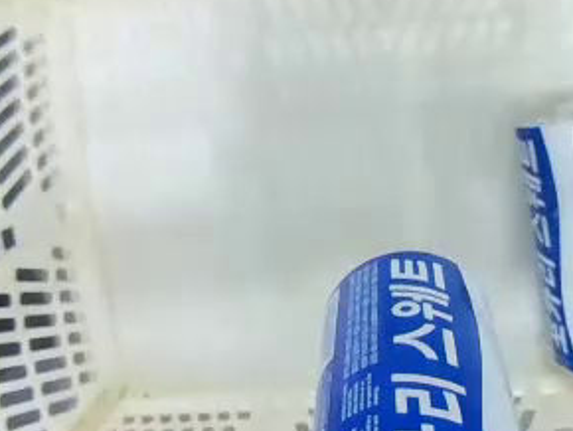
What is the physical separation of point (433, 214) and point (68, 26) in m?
0.222

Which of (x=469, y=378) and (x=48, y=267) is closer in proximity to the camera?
(x=469, y=378)

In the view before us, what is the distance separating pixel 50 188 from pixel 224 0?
13.0 centimetres

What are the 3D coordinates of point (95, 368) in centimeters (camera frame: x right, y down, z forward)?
(-11.1, 8.4, 39.7)

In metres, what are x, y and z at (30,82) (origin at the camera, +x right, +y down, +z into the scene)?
(-0.131, -0.069, 0.348)

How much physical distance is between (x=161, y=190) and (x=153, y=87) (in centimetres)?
5.6

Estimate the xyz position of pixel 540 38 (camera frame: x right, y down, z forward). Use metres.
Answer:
(0.124, -0.092, 0.341)

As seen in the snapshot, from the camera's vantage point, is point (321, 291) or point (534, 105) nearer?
point (534, 105)

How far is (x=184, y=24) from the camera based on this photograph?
1.212ft

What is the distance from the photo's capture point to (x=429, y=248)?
374mm

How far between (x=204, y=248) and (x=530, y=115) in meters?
0.188

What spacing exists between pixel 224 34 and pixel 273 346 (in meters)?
0.173

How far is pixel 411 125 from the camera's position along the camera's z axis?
1.188ft

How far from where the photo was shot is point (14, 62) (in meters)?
0.334

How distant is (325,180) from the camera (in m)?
0.376

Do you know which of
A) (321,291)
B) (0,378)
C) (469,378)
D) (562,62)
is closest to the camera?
(469,378)

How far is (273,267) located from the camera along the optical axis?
0.391 metres

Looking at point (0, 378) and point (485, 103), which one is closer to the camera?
point (0, 378)

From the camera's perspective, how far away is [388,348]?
14.7 centimetres

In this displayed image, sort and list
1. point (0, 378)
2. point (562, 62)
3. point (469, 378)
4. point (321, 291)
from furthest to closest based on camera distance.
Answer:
point (321, 291)
point (562, 62)
point (0, 378)
point (469, 378)

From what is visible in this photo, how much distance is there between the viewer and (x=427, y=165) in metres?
0.365

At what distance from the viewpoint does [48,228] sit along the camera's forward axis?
360mm

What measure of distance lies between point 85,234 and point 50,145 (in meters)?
0.057
